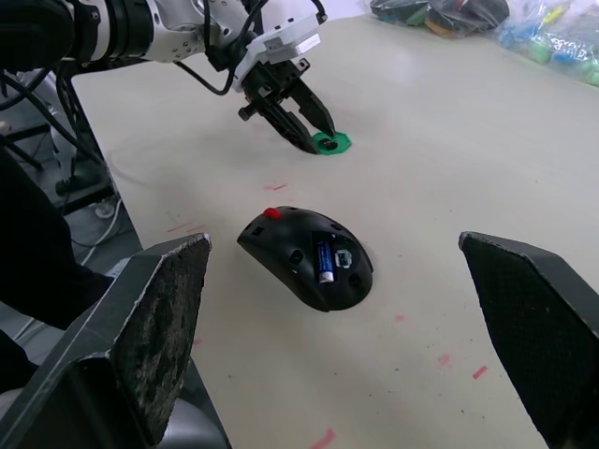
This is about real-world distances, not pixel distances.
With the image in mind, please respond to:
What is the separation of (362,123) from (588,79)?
35.8 cm

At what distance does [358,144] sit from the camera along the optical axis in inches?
15.83

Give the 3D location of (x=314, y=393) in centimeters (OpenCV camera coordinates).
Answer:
(1.0, 9.6, 20.2)

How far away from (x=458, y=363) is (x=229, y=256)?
176 mm

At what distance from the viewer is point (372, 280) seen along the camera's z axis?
0.839 feet

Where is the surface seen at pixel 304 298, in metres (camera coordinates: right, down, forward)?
(0.005, 0.053, 0.246)

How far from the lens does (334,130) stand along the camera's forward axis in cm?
41.0

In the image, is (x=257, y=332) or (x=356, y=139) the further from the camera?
(x=356, y=139)

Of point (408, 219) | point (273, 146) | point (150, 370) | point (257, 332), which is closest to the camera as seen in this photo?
point (150, 370)

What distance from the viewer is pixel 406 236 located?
29.2cm

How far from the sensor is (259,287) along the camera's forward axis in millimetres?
263

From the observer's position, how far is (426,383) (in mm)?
201

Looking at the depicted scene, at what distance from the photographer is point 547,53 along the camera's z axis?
1.875 ft

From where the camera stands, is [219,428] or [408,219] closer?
[219,428]

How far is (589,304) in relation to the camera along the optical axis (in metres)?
0.062

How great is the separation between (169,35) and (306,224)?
0.737ft

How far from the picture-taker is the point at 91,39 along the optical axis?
0.963 ft

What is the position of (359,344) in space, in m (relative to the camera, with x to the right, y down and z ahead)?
(0.039, 0.076, 0.223)

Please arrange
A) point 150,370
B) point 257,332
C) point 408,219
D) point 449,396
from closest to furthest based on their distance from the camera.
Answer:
1. point 150,370
2. point 449,396
3. point 257,332
4. point 408,219

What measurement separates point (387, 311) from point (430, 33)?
68.1 cm

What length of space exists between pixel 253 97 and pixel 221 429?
0.972 ft

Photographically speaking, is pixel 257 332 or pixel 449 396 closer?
pixel 449 396

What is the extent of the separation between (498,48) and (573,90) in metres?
0.190
